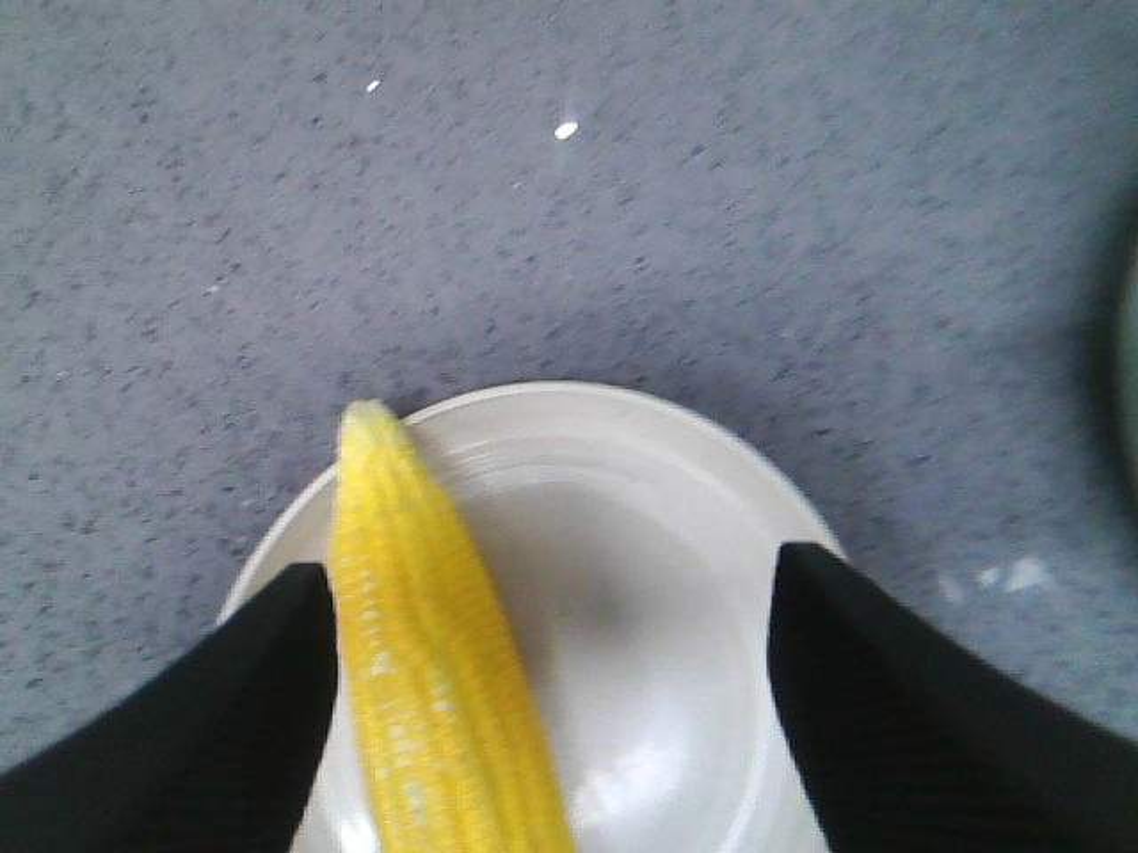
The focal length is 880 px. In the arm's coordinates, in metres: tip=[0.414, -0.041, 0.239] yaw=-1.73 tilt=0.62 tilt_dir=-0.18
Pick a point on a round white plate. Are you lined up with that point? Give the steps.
Round white plate: pixel (630, 525)
Spot straight below the gripper: (526, 609)
Error right in the image: about 0.032 m
Error up in the image: about 0.025 m
Image right, in the arm's axes = (cos(yaw), sin(yaw)) = (cos(-1.73), sin(-1.73)) = (-0.159, -0.987)
Image up, in the arm's axes = (-sin(yaw), cos(yaw)) = (0.987, -0.159)
Move = error right * image right + error up * image up = 0.032 * (-0.159, -0.987) + 0.025 * (0.987, -0.159) = (0.020, -0.036) m
Goal = tip + move = (0.414, -0.041) + (0.020, -0.036) = (0.434, -0.077) m
Length of the move = sqrt(0.020^2 + (-0.036)^2) = 0.041 m
Lined up (within 0.02 m)? 0.041 >= 0.02, so no
